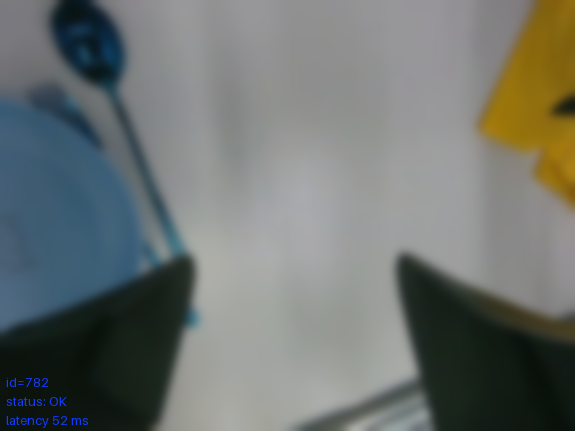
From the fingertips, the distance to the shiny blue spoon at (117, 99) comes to 20.1 centimeters.
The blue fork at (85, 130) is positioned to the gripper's left.
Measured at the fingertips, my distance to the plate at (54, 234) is 20.9 centimeters.
